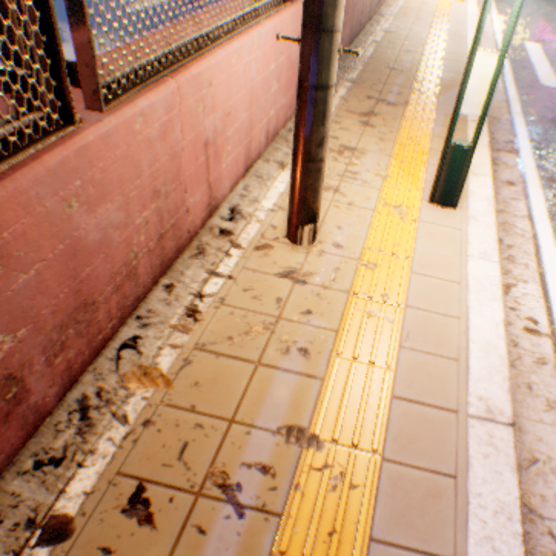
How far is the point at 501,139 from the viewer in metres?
5.52

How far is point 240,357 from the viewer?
2.48 metres

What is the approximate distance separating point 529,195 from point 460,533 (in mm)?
3667

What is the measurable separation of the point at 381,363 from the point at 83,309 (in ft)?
4.58

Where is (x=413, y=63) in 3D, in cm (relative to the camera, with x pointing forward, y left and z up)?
(693, -198, 308)

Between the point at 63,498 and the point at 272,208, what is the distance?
2.26 meters

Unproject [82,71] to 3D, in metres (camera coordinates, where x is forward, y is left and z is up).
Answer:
(1.84, 0.66, 0.71)

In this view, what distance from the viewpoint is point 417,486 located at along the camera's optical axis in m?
1.96

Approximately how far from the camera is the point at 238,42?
10.4ft

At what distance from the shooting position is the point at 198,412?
223 centimetres

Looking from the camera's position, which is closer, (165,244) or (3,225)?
(3,225)

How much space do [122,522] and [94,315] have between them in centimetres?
87

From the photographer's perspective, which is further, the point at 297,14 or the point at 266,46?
the point at 297,14

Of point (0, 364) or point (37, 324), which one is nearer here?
point (0, 364)

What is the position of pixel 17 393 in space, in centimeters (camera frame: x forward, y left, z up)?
(193, 92, -42)

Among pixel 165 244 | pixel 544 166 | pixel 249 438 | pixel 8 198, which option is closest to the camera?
pixel 8 198

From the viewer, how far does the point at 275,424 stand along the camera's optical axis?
2181mm

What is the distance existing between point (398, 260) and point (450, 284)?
1.25 ft

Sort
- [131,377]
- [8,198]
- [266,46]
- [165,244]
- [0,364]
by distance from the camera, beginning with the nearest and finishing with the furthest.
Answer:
[8,198]
[0,364]
[131,377]
[165,244]
[266,46]

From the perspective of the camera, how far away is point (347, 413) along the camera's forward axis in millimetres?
2228

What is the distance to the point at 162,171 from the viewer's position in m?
2.58

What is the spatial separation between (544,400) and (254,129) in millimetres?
2750

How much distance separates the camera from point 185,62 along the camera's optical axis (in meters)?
2.42
